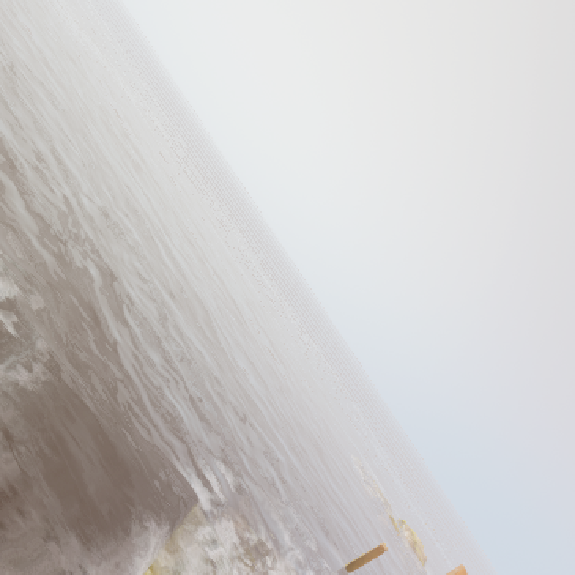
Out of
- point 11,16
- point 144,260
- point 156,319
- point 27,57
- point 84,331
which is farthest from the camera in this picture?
point 11,16

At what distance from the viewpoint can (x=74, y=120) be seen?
34547 mm

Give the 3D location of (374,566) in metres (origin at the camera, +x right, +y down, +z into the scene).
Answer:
(6.18, 19.43, 35.57)

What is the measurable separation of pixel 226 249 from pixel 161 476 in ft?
181

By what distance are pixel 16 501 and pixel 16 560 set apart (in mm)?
1214

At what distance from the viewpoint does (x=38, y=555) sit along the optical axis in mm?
10132

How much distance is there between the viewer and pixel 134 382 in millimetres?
18642

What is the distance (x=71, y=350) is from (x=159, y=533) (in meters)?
5.90

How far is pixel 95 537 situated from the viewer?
38.2ft

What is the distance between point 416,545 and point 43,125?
51.4 m

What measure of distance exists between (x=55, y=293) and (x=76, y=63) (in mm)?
40461

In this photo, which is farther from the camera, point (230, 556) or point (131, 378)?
point (131, 378)

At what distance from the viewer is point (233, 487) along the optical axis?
69.1 ft

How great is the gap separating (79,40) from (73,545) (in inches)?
2564

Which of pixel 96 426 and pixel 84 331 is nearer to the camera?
pixel 96 426

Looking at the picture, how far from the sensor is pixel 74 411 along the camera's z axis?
1420cm

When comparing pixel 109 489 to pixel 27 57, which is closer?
pixel 109 489

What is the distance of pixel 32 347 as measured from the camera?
14160 mm

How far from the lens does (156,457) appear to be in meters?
16.7

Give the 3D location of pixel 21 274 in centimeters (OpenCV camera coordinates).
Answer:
(-792, -42, 1602)

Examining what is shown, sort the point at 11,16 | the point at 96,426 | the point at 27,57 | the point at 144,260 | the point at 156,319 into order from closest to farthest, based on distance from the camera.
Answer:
the point at 96,426
the point at 156,319
the point at 144,260
the point at 27,57
the point at 11,16

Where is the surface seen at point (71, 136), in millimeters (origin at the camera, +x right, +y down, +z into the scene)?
(-12802, -9149, 31337)

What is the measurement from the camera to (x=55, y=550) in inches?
414
